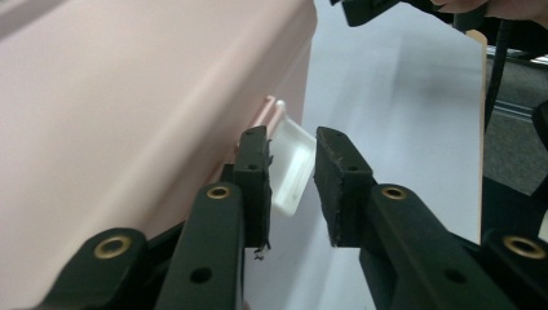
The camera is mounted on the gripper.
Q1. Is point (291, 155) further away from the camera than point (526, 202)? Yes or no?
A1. no

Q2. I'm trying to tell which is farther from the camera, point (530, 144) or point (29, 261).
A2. point (530, 144)

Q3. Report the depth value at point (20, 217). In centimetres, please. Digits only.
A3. 7.7

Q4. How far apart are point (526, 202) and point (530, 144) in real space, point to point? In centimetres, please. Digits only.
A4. 96.6

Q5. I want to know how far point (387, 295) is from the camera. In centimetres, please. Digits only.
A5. 6.7

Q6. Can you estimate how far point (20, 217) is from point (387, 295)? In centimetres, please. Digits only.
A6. 9.9

